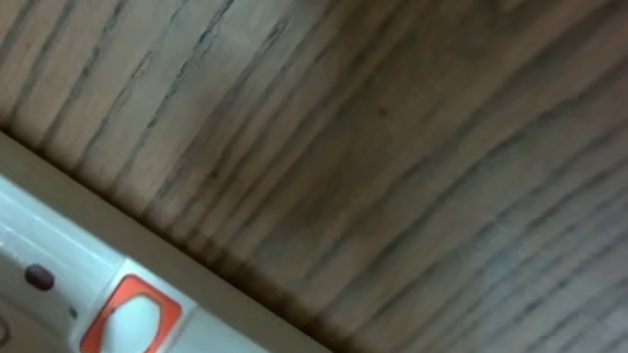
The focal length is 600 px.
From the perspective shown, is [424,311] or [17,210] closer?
[17,210]

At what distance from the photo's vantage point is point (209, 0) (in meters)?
0.129

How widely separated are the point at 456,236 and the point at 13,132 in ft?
0.356

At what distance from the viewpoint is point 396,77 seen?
0.135 meters

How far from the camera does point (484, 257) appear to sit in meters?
0.148

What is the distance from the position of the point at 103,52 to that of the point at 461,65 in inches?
3.10

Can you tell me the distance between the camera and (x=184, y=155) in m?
0.140

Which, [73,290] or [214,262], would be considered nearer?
[73,290]

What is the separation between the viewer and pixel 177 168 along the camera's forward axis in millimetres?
141

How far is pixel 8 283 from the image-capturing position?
4.82 inches

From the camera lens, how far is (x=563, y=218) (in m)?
0.146

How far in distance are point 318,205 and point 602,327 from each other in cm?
7.4

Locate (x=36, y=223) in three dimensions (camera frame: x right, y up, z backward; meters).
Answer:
(-0.061, -0.010, -0.124)

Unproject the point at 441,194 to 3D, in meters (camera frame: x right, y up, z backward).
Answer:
(0.028, -0.004, -0.143)

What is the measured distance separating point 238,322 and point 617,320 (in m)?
0.089

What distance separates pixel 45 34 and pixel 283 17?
5.4 cm

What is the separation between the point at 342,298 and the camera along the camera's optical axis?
0.497 feet

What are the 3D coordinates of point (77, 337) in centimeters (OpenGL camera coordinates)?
(-5.3, -3.6, -12.8)

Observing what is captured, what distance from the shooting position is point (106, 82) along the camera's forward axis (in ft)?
0.441

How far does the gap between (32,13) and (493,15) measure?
10.0 centimetres

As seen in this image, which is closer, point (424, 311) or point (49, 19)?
point (49, 19)
